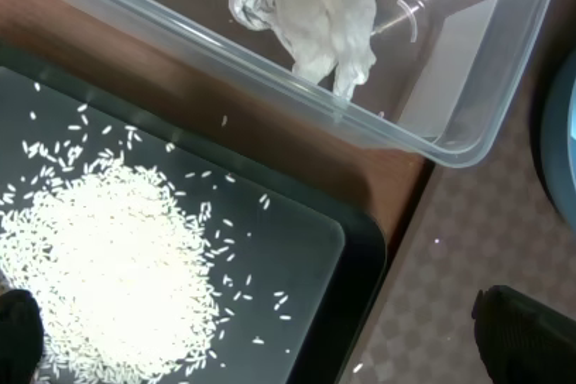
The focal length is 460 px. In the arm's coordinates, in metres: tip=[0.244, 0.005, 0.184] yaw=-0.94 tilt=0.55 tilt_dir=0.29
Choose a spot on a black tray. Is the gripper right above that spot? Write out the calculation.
Black tray: at (312, 253)
Where the gripper would land: (190, 221)
Gap right in the picture ≈ 0.079 m
Gap up in the picture ≈ -0.022 m
Picture right, in the arm's axes = (cos(yaw), sin(yaw)) = (cos(-0.94), sin(-0.94)) = (0.590, -0.808)
Picture up, in the arm's axes = (-sin(yaw), cos(yaw)) = (0.808, 0.590)
Move = gap right × picture right + gap up × picture up = 0.079 × (0.590, -0.808) + (-0.022) × (0.808, 0.590) = (0.029, -0.077) m
Target = tip + move = (0.244, 0.005) + (0.029, -0.077) = (0.273, -0.072) m
Distance to move = √(0.029² + (-0.077)²) = 0.082 m
Lined up (within 0.02 m)? 0.082 ≥ 0.02, so no
